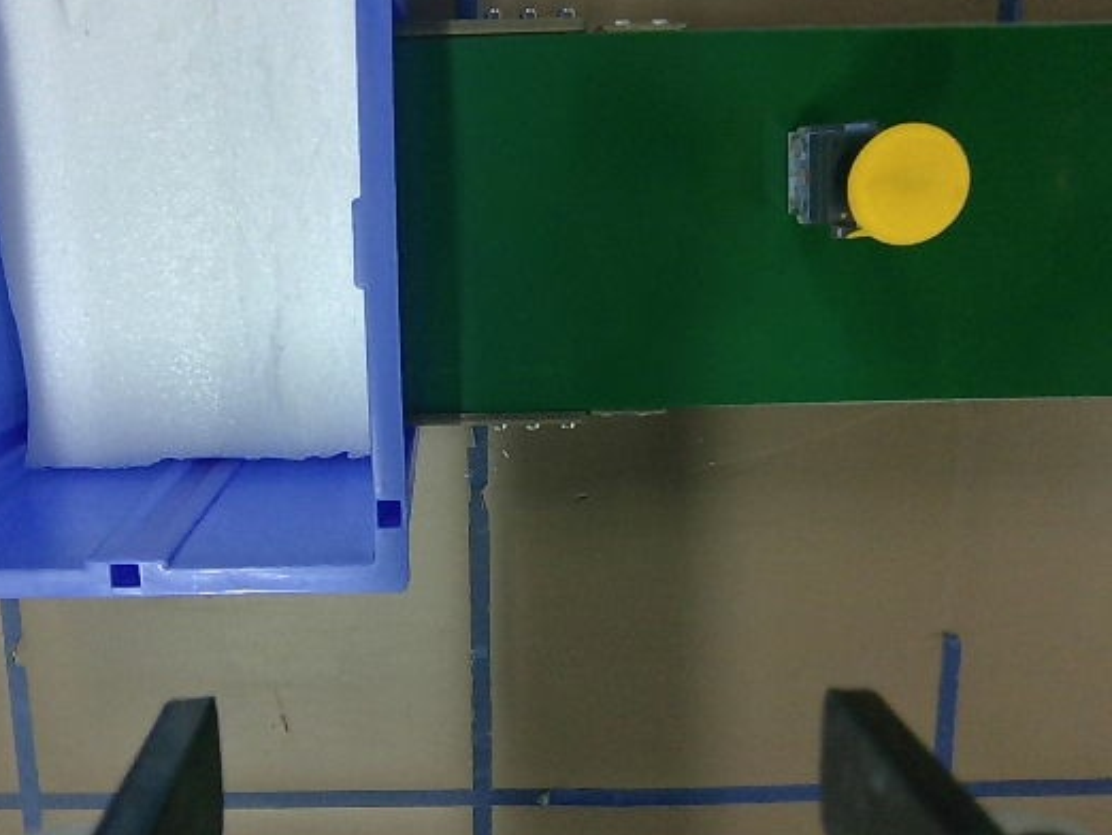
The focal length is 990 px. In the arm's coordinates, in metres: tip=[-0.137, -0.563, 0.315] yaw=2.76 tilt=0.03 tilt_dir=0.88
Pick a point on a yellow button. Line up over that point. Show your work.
Yellow button: at (902, 186)
Going straight down, the gripper lands at: (476, 415)
Gap right in the image ≈ 0.143 m
Gap up in the image ≈ 0.087 m
Image right, in the arm's axes = (cos(yaw), sin(yaw)) = (cos(2.76), sin(2.76)) = (-0.928, 0.372)
Image up, in the arm's axes = (-sin(yaw), cos(yaw)) = (-0.372, -0.928)
Move = gap right * image right + gap up * image up = 0.143 * (-0.928, 0.372) + 0.087 * (-0.372, -0.928) = (-0.165, -0.028) m
New position = tip + move = (-0.137, -0.563) + (-0.165, -0.028) = (-0.302, -0.591) m
Length of the move = sqrt((-0.165)^2 + (-0.028)^2) = 0.167 m
Lined up before the move (within 0.02 m)? 0.167 >= 0.02, so no
